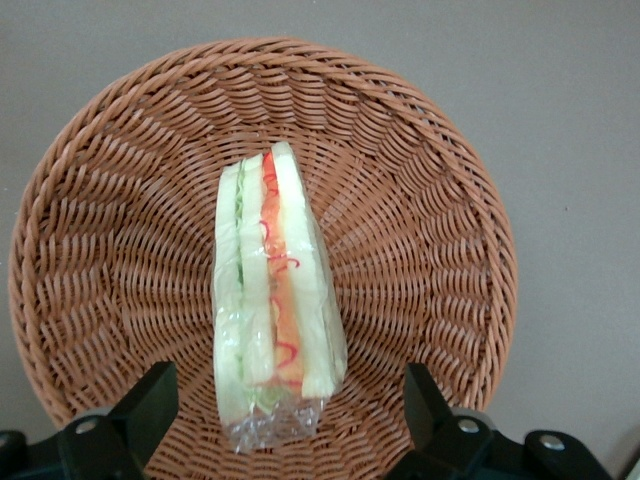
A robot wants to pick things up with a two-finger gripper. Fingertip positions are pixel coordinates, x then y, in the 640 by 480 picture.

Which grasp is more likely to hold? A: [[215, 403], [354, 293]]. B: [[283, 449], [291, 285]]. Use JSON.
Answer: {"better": "A", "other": "slips"}

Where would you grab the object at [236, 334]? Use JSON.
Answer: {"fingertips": [[191, 307], [348, 275]]}

